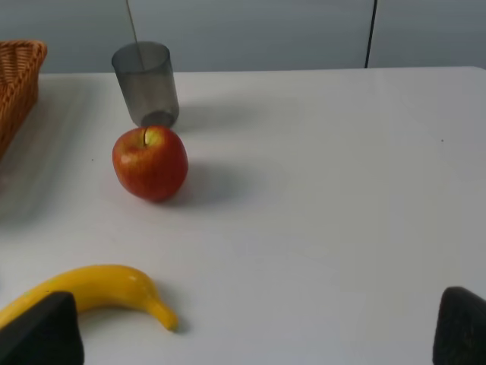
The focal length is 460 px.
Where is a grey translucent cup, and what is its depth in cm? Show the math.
Location: (146, 84)
Opposite edges: (122, 91), (173, 80)
Size in pixels = √((173 - 122)² + (91 - 80)²) = 52 px
Physical size ≈ 6.3 cm
Distance from the camera = focal length × physical size / size in pixels = 460 × 6.3 / 52 = 55.7 cm
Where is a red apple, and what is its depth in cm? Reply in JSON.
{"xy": [150, 163], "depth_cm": 46.1}
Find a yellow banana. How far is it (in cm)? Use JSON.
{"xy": [91, 293], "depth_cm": 39.5}
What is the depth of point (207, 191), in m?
0.518
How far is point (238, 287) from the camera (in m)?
0.428
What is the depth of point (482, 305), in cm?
10.4
